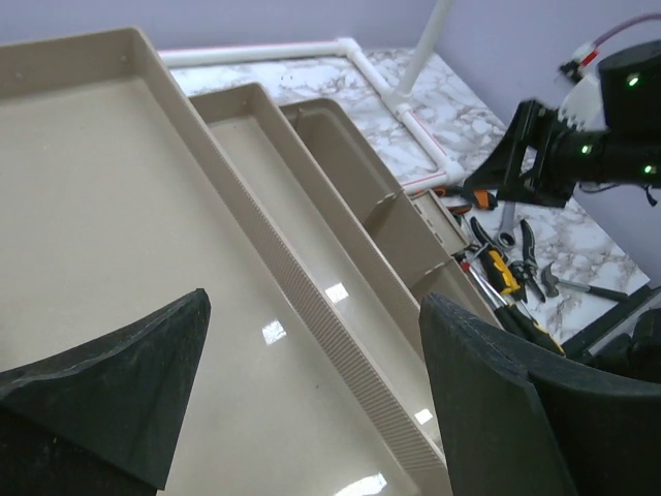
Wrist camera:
- more distant: the surface at (40, 89) or the surface at (515, 188): surface at (515, 188)
- depth at the surface at (149, 338) (m): 0.10
- the surface at (235, 41) depth estimate (m): 0.73
- d_depth(the surface at (383, 288), the surface at (369, 411)) (m): 0.12
- depth to the surface at (291, 76) (m): 0.77
